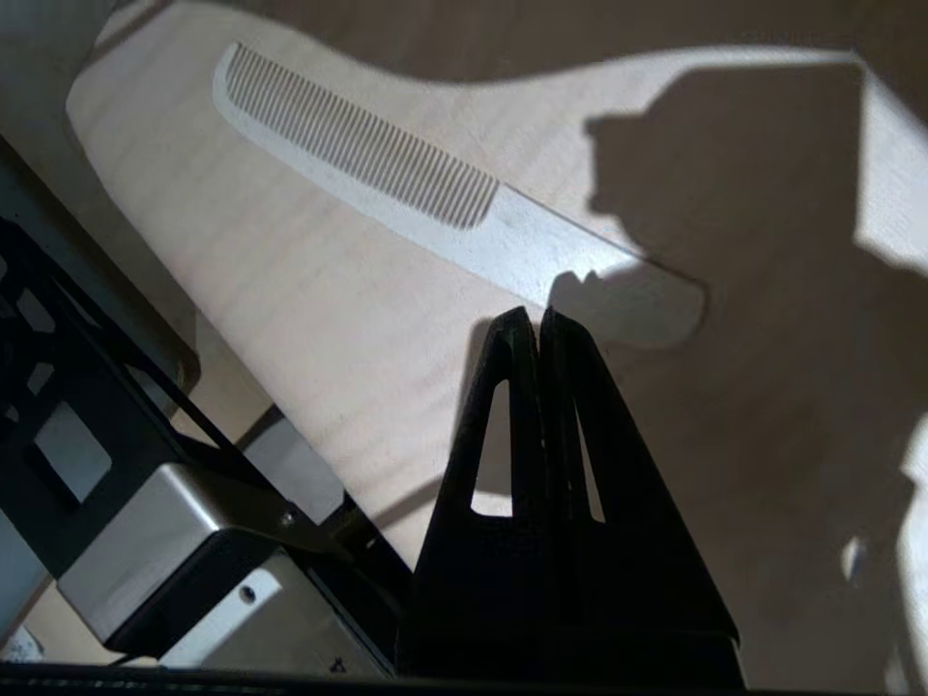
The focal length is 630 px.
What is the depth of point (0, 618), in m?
1.190
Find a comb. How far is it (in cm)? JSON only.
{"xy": [443, 204], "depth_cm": 17.8}
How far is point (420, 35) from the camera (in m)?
0.171
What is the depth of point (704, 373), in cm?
16.3
